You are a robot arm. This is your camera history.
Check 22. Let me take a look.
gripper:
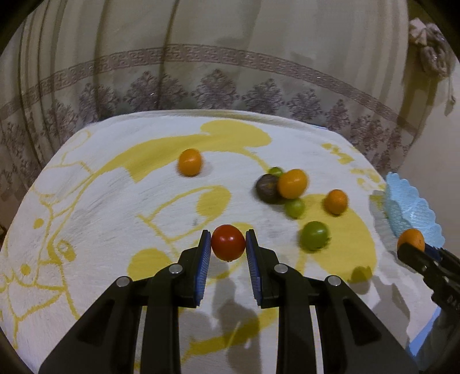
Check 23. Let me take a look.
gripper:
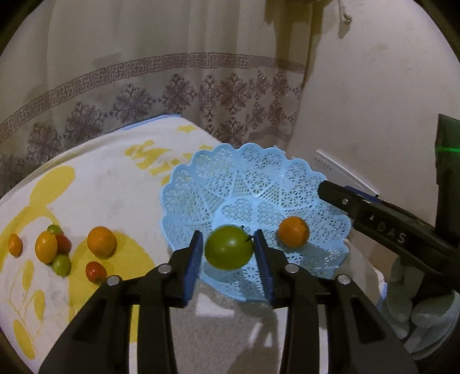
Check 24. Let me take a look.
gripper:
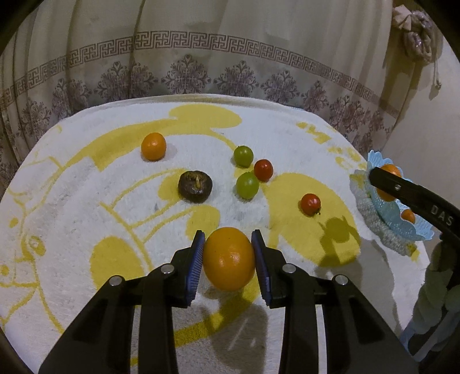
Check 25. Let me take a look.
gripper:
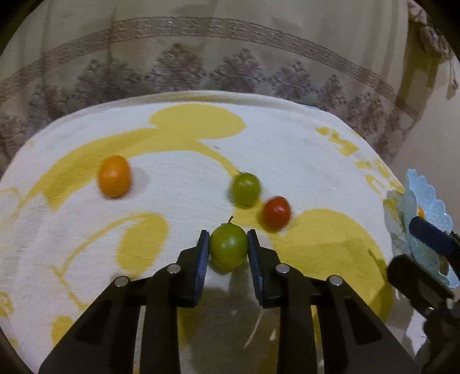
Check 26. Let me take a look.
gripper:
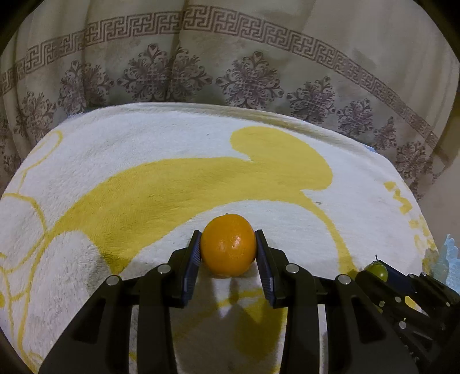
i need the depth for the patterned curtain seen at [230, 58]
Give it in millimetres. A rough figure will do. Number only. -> 258
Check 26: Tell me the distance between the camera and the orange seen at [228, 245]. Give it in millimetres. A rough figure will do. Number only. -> 100
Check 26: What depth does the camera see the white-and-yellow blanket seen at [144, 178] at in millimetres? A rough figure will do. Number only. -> 151
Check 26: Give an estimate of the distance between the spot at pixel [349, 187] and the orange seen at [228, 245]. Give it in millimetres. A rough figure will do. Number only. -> 216
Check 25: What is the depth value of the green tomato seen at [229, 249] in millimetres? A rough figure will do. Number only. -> 110
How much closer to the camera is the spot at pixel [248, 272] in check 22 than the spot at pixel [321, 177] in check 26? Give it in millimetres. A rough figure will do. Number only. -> 50
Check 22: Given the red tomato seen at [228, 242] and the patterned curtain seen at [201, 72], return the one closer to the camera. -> red tomato
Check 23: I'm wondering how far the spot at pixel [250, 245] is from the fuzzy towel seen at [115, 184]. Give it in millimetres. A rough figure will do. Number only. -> 254
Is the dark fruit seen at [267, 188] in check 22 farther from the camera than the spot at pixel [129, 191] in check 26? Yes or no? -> Yes
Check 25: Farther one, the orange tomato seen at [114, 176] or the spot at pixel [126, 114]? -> spot at pixel [126, 114]
